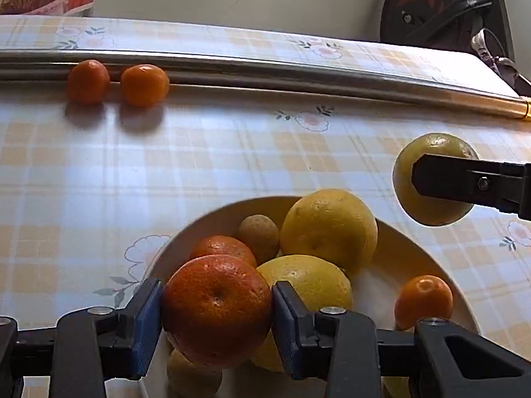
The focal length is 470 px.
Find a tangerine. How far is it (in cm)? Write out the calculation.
Position in the image: (145, 84)
Edge pixels: (120, 85), (169, 85)
Size in pixels = 169 - 120 = 49 px
Actual size ≈ 4.0 cm
Distance = focal length * actual size / size in pixels = 470 * 4.0 / 49 = 38.4 cm
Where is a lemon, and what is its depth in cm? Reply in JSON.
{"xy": [328, 224], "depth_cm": 24.2}
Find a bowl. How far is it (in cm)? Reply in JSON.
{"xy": [252, 395], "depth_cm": 21.3}
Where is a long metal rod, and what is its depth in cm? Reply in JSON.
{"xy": [7, 64], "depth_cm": 36.0}
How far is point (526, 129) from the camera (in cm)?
49.9
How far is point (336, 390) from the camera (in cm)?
7.0
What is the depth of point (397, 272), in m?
0.28
